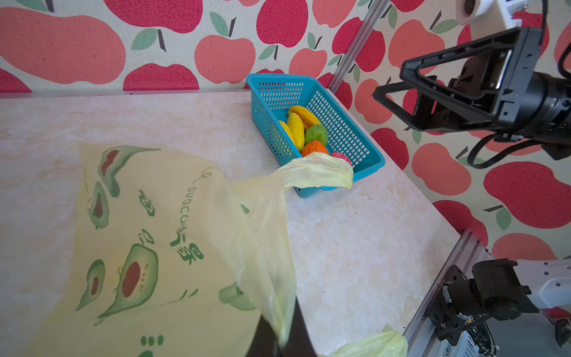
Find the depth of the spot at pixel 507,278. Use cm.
about 35.6 cm

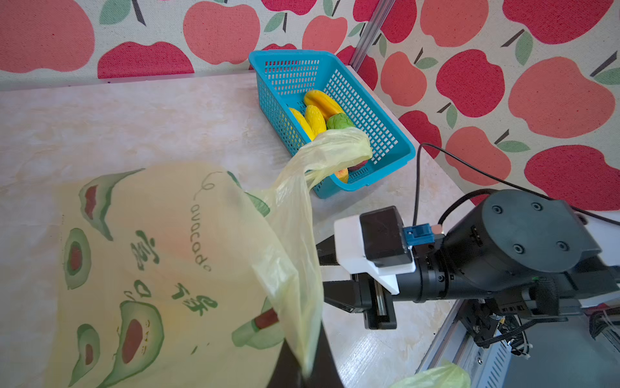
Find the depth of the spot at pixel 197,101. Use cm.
about 47.4 cm

